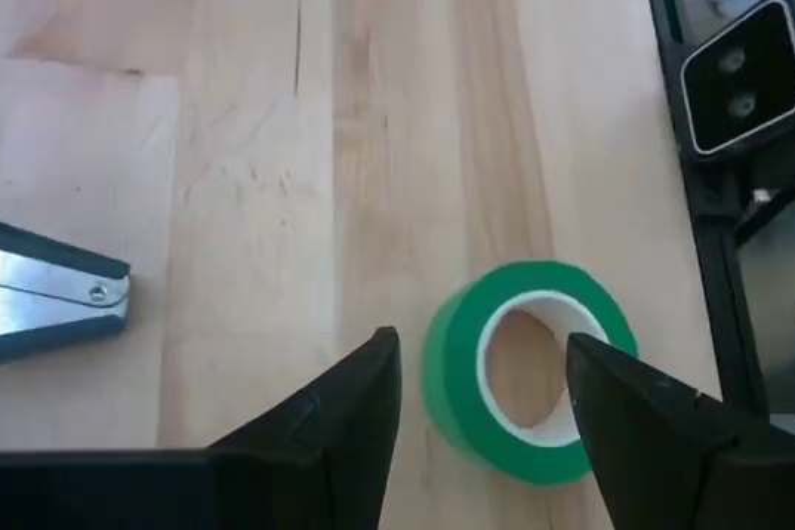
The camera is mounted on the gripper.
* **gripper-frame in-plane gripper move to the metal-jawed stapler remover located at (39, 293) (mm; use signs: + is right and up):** (-127, 2)
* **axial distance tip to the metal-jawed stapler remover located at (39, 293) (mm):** 29
